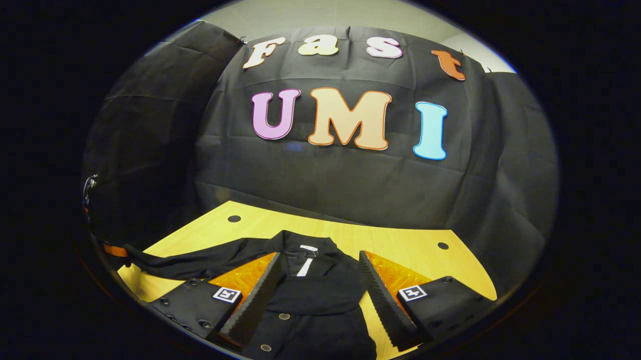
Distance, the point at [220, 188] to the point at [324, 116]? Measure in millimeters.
809 mm

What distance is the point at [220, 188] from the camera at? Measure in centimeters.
94.6 cm

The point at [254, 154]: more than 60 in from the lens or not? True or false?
false

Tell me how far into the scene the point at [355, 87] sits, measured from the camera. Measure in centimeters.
58.3 cm

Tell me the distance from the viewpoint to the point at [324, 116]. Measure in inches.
26.3 in

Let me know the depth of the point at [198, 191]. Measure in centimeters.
101.0 cm

